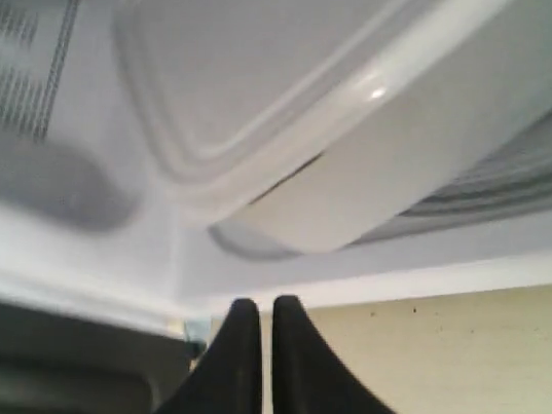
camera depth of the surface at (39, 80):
0.226 m.
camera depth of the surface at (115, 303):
0.222 m.
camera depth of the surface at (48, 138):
0.217 m.
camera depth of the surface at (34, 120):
0.215 m.
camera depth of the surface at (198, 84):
0.142 m.
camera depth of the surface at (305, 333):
0.097 m.
